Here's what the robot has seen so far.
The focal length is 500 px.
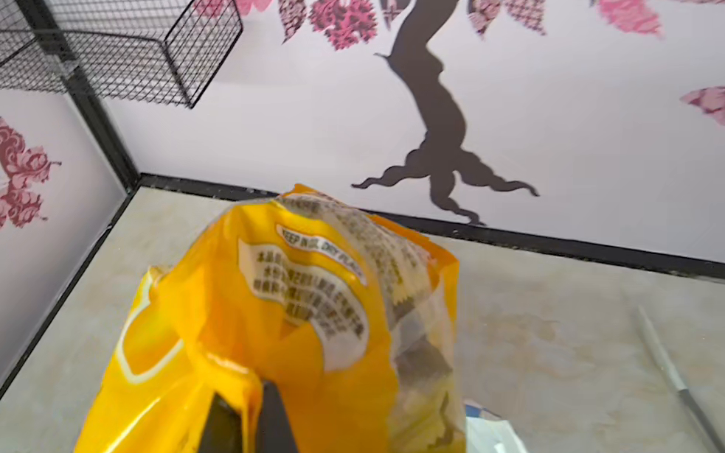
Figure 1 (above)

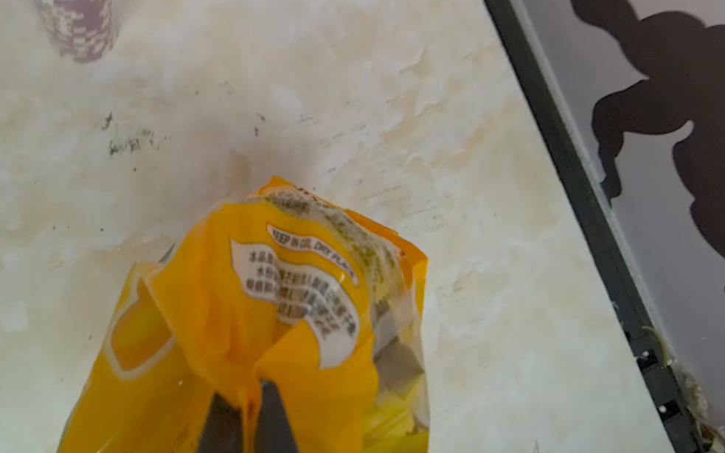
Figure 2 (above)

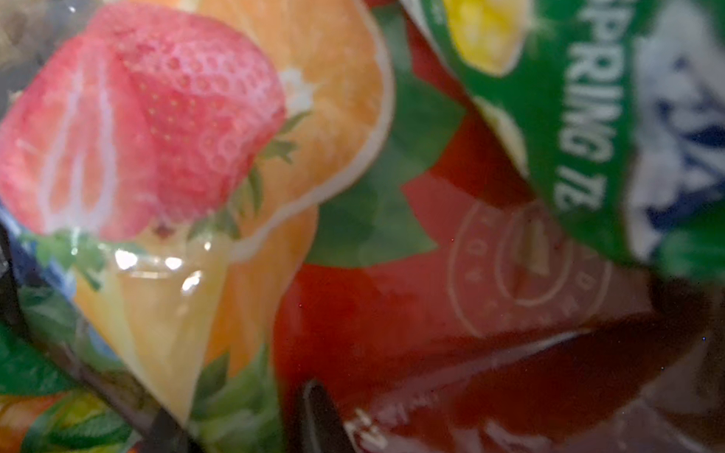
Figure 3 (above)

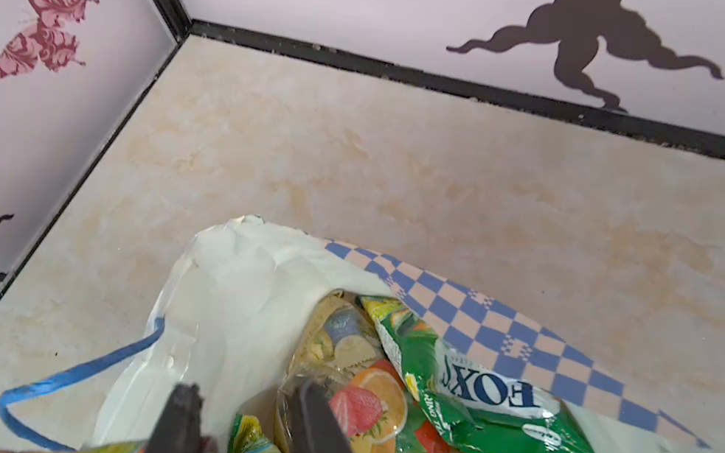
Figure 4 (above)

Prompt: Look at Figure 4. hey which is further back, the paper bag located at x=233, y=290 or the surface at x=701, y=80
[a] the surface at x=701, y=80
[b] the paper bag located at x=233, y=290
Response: [a] the surface at x=701, y=80

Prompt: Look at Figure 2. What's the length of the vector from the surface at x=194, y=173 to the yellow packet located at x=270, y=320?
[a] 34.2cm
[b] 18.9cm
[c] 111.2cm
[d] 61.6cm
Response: [b] 18.9cm

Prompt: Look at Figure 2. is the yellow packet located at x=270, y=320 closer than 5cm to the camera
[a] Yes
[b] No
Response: [b] No

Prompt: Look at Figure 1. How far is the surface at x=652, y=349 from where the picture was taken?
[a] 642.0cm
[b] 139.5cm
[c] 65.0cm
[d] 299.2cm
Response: [c] 65.0cm

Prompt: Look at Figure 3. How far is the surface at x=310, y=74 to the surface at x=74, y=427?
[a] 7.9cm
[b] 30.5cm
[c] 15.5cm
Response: [a] 7.9cm

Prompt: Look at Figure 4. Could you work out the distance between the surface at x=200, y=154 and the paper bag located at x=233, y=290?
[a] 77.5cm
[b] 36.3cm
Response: [b] 36.3cm

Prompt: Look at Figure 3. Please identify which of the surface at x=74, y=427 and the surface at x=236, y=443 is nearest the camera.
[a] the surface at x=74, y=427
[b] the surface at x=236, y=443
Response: [b] the surface at x=236, y=443

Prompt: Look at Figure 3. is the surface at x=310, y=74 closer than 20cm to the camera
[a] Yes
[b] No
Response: [a] Yes

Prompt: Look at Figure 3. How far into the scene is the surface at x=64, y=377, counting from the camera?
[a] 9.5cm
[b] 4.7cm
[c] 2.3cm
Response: [a] 9.5cm

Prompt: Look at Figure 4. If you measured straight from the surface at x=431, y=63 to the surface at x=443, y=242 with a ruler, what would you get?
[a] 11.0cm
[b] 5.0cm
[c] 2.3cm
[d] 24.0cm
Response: [d] 24.0cm

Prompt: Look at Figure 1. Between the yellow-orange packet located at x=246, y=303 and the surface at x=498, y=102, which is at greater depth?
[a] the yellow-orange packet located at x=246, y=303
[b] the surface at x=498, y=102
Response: [b] the surface at x=498, y=102

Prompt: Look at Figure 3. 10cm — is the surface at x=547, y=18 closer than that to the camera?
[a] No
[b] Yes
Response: [b] Yes

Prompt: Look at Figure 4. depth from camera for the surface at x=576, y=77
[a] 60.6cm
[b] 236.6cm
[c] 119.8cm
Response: [a] 60.6cm

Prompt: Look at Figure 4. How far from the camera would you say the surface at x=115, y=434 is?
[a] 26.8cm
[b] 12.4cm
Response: [a] 26.8cm

